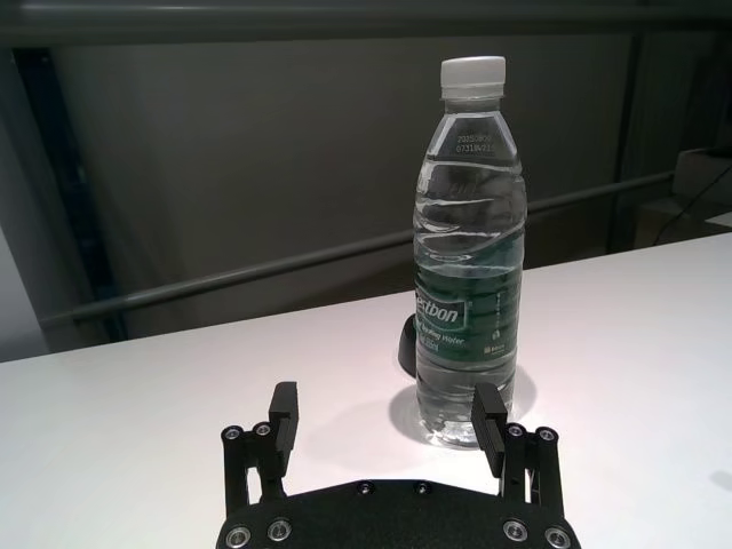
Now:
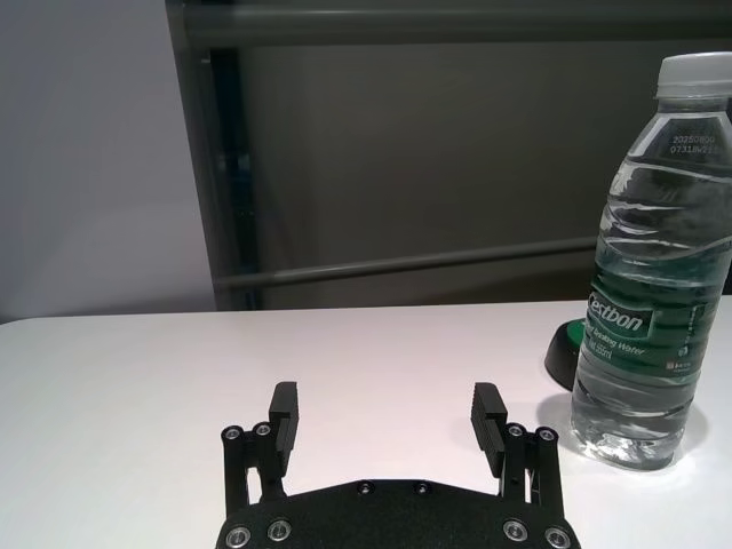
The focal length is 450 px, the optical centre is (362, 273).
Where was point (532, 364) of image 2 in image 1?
[386, 359]
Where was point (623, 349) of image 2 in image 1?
[447, 341]
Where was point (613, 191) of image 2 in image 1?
[418, 189]
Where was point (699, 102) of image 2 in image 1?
[477, 103]
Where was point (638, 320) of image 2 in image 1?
[454, 312]
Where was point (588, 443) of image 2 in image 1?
[434, 431]
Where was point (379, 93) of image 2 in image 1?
[224, 93]
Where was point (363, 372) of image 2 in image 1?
[214, 397]
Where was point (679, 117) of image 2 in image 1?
[463, 116]
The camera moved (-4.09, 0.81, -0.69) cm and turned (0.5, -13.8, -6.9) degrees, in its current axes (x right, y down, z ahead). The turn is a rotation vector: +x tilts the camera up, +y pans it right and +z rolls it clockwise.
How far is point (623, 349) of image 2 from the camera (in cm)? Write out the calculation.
In image 1: (447, 341)
Lens distortion: small
Corrected for the turn = (447, 341) rotated by (-0.5, 13.8, 6.9) degrees = (557, 368)
Shift in x = 557 - 623 = -66 px
Pixels from centre = 557 - 362 = 195 px
Depth = (focal length * move right - pixels from centre * move ahead) / shift = (450 * (-4.09) - 195 * (-0.69)) / (-66) = (-1840.5 - (-134.55)) / (-66) = -1705.95 / (-66) = 25.8 cm
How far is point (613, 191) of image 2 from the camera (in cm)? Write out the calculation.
In image 1: (418, 189)
Lens distortion: small
Corrected for the turn = (418, 189) rotated by (-0.5, 13.8, 6.9) degrees = (544, 202)
Shift in x = 544 - 613 = -69 px
Pixels from centre = 544 - 362 = 182 px
Depth = (focal length * move right - pixels from centre * move ahead) / shift = (450 * (-4.09) - 182 * (-0.69)) / (-69) = (-1840.5 - (-125.58)) / (-69) = -1714.92 / (-69) = 24.9 cm
